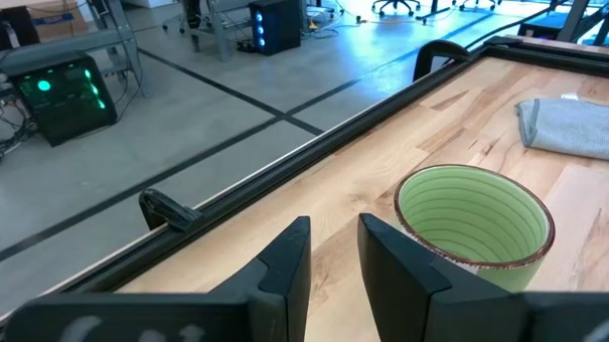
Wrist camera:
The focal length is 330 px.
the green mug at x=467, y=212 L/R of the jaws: right
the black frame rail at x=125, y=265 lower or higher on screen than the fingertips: lower
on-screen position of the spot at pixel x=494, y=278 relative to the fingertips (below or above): below
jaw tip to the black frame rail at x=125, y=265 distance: 9.9 in
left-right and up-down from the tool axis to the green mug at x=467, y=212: right 4.3 in / down 2.0 in
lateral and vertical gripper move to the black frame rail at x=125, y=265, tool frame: left 6.6 in / down 4.7 in
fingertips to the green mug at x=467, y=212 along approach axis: 4.5 in
